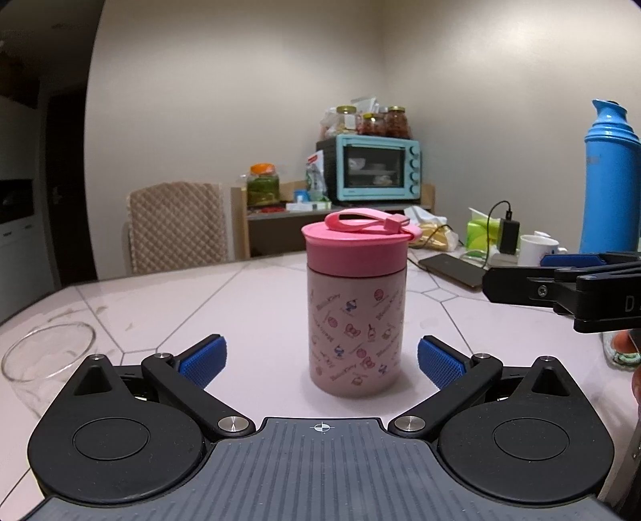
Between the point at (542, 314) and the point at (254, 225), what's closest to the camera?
the point at (542, 314)
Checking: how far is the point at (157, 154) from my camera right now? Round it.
4 ft
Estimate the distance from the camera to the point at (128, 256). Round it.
4 ft
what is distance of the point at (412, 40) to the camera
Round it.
4 ft
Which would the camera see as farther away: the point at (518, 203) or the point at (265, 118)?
the point at (265, 118)
